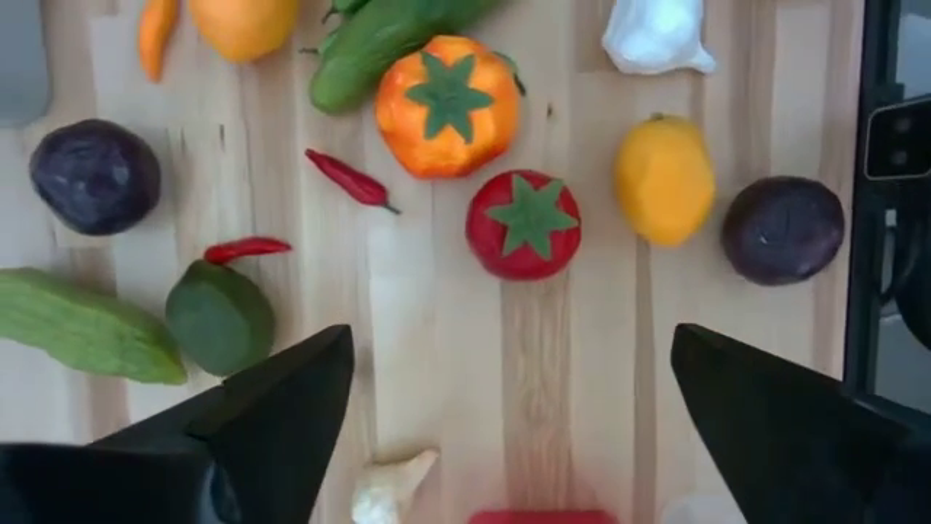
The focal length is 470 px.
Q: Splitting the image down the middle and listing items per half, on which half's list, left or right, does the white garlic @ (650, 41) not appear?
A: left
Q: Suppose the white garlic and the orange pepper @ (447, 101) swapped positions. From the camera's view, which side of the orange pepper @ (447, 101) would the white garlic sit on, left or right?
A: left
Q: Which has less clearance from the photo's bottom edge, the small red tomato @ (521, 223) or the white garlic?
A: the small red tomato
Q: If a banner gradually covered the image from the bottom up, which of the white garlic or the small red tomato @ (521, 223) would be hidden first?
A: the small red tomato
